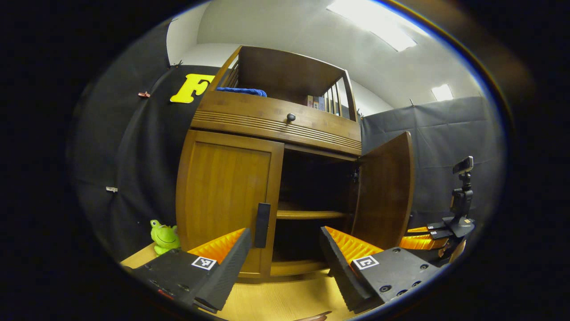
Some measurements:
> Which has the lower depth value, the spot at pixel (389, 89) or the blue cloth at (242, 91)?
the blue cloth at (242, 91)
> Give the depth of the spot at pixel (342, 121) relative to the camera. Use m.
around 0.451 meters
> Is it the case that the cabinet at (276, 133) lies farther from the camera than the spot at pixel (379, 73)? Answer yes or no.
no
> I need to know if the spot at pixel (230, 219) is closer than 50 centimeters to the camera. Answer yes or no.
yes
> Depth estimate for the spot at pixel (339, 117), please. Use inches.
around 17.7 inches
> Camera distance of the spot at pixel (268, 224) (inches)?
around 12.8 inches
